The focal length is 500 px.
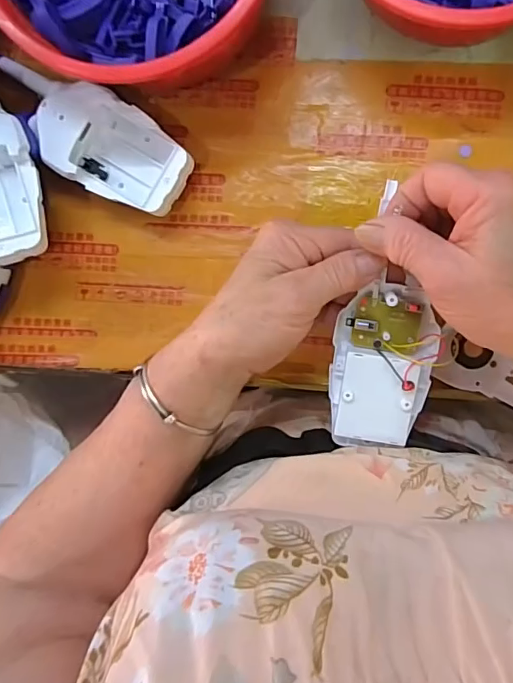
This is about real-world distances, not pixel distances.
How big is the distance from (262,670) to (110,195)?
0.964 feet

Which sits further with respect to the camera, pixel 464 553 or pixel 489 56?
pixel 489 56

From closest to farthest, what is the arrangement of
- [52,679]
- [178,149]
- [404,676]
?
[404,676] → [52,679] → [178,149]

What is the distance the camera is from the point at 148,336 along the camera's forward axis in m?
0.376

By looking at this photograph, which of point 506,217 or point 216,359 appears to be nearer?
point 506,217

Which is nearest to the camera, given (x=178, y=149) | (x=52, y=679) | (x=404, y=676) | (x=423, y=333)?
(x=404, y=676)

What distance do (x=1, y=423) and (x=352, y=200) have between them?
36.0cm

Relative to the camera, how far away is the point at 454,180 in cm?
23.5

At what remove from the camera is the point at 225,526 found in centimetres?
24.7

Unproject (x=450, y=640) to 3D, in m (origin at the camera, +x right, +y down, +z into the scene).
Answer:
(0.078, 0.119, 0.190)

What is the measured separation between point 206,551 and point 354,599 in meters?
0.071

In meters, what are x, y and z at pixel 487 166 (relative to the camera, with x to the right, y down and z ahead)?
(0.162, -0.123, 0.321)

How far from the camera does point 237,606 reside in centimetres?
21.2

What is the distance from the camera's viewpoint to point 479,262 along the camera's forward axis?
224mm

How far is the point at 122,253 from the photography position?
38.2 centimetres

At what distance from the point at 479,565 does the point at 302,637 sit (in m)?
0.081

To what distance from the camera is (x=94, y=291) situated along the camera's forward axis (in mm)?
385

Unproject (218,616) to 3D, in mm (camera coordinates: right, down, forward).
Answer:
(-13, 112, 210)

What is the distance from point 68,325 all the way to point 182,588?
0.748 ft

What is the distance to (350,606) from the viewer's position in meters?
0.208

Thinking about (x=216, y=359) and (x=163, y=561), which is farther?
(x=216, y=359)

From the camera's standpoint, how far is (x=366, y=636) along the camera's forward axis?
199 millimetres

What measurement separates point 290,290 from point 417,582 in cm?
15.2
